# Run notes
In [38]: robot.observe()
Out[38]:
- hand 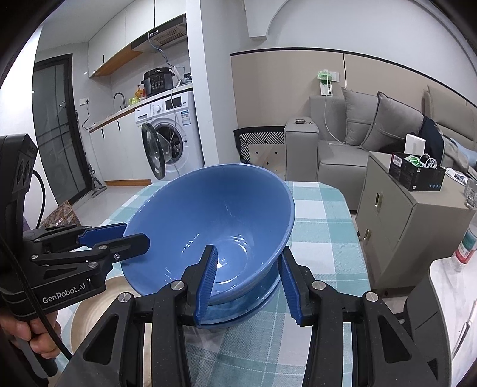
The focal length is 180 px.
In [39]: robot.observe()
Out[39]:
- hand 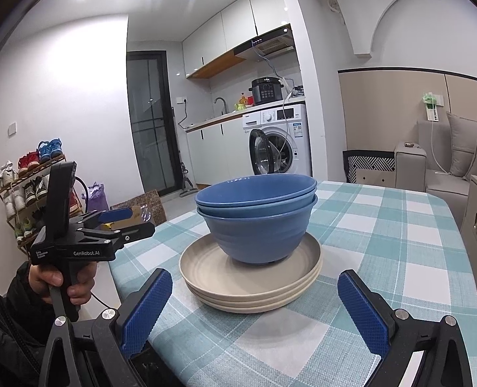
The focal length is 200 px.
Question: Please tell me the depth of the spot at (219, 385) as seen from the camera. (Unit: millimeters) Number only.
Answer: 117

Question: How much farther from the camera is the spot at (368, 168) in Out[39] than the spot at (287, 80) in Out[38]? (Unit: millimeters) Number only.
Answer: 252

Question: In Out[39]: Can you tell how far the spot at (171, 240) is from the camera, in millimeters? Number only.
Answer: 428

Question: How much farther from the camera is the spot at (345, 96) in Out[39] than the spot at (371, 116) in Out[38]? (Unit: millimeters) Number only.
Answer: 539

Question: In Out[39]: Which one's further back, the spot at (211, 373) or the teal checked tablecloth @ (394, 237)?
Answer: teal checked tablecloth @ (394, 237)

